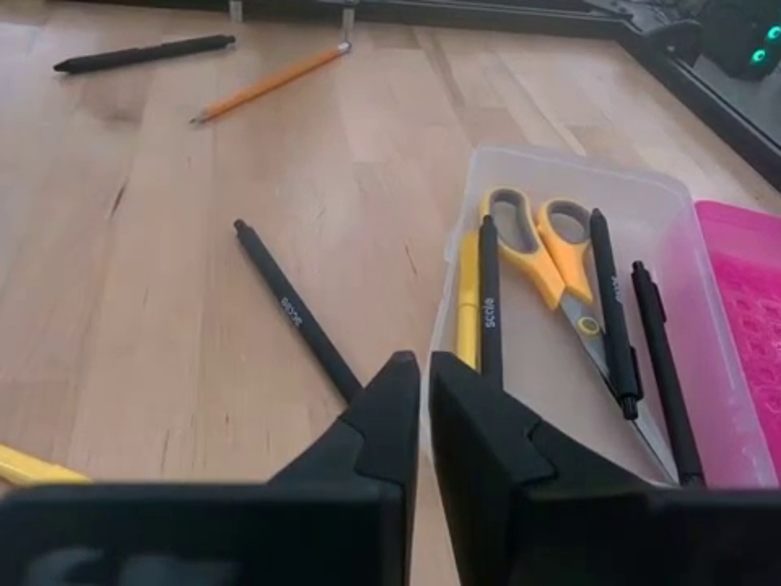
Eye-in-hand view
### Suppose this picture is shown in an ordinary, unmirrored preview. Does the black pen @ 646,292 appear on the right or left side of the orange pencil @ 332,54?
right

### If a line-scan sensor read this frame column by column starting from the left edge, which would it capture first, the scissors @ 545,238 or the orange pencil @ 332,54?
the orange pencil

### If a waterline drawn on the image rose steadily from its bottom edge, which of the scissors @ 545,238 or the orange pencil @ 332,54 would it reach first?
the scissors

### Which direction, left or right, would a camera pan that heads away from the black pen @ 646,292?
left

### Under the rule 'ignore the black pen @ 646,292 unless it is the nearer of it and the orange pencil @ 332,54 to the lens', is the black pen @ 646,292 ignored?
no

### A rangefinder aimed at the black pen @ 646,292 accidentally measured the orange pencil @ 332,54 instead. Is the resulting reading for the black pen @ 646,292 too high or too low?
too high

